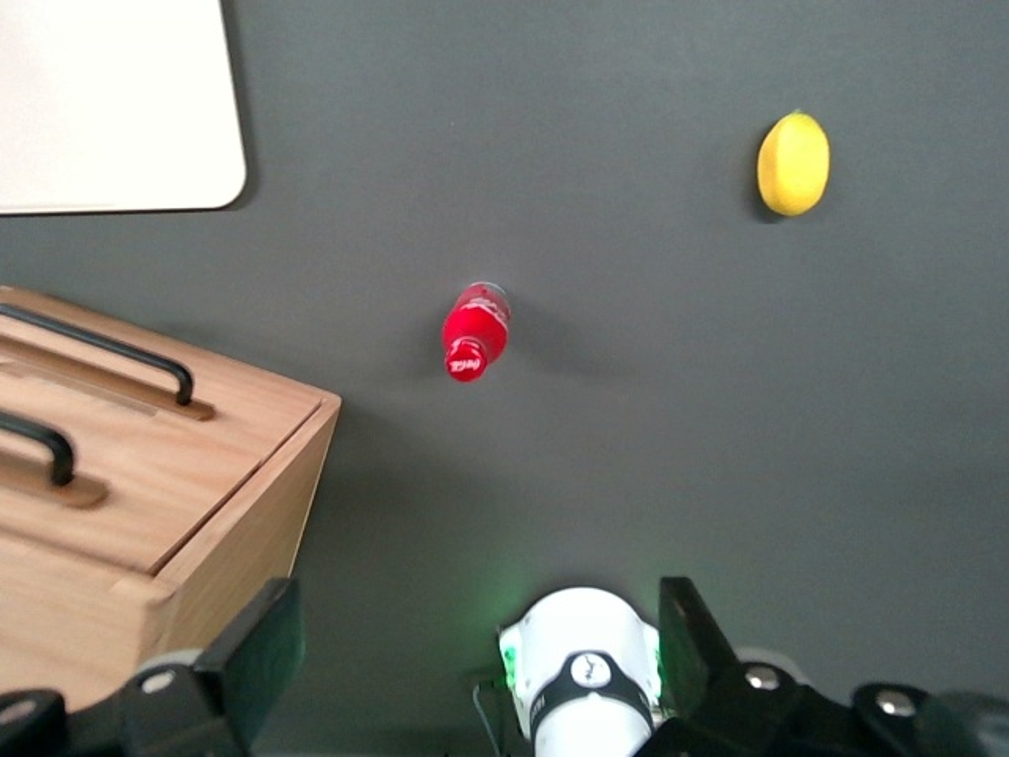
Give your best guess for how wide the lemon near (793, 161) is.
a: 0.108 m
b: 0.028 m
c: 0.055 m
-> c
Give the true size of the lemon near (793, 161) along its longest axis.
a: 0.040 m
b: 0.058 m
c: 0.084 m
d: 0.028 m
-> c
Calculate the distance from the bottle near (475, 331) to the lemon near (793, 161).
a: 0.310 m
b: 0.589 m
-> a
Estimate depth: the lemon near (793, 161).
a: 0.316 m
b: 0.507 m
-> b
